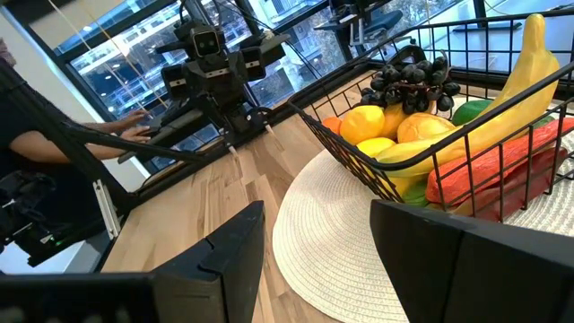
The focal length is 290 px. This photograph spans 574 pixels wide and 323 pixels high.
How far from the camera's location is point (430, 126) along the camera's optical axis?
0.327 meters

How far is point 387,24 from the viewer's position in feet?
11.573

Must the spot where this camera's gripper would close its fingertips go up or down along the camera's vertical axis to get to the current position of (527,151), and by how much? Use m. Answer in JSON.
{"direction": "up", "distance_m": 0.028}

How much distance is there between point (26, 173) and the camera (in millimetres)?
842

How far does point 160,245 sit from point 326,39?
3.592 meters

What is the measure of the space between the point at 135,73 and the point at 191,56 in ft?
11.062

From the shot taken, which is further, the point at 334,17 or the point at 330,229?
the point at 334,17

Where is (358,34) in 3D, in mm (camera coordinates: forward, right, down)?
(2836, 641, -1254)

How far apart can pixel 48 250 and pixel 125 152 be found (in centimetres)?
33.6

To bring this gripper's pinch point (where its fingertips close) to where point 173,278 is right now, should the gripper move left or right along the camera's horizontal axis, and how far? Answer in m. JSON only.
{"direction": "left", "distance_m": 0.027}

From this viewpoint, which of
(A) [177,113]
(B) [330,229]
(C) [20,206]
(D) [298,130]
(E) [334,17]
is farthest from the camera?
(E) [334,17]

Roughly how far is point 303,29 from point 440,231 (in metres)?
3.881

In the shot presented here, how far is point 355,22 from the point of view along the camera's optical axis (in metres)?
2.552

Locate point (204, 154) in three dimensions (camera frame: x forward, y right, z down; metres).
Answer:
(0.778, -0.237, -0.021)

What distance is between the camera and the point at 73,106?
3.112 meters

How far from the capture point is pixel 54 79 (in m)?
2.997

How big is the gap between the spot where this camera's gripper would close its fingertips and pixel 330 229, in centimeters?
25.4

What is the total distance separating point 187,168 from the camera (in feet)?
2.488

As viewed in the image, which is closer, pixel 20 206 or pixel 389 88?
pixel 389 88

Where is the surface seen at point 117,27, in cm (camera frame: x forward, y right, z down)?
(323.3, -196.4, -152.0)

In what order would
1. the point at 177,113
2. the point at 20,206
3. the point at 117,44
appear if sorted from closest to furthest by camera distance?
the point at 20,206 → the point at 177,113 → the point at 117,44

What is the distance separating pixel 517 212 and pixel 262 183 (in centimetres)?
38.0

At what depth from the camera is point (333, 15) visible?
8.858 feet

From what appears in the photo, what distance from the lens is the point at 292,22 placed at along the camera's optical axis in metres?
3.559

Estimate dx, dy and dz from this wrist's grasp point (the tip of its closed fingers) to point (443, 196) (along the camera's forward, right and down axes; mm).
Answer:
(136, 117, 10)

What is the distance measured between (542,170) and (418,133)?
0.117m

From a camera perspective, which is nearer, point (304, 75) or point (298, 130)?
point (298, 130)
